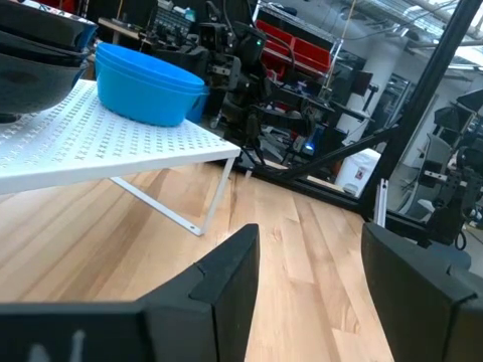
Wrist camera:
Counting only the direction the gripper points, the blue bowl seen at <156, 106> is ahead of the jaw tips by 24.8 cm.
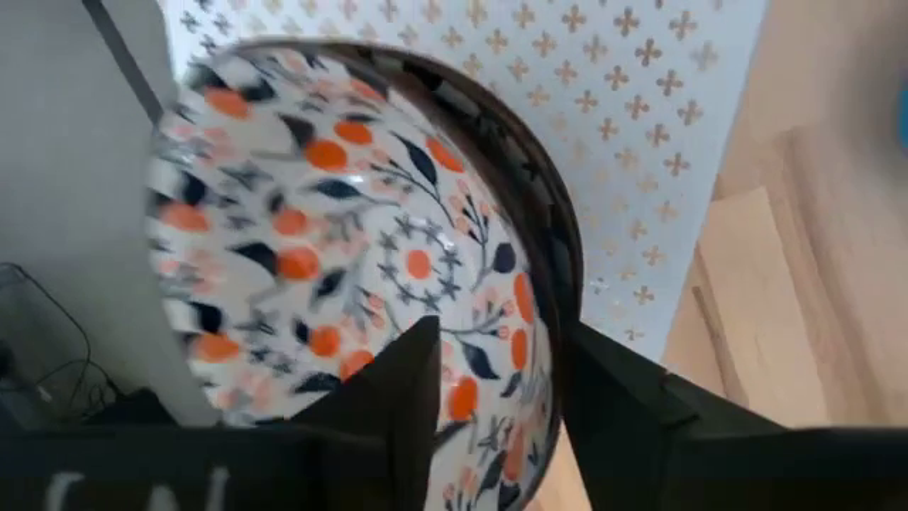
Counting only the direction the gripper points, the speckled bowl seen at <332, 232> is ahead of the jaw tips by 5.1 cm.
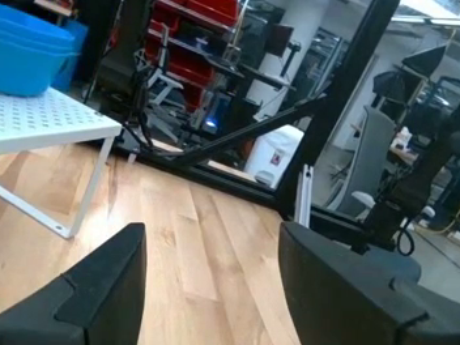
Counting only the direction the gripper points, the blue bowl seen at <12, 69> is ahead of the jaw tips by 25.3 cm.
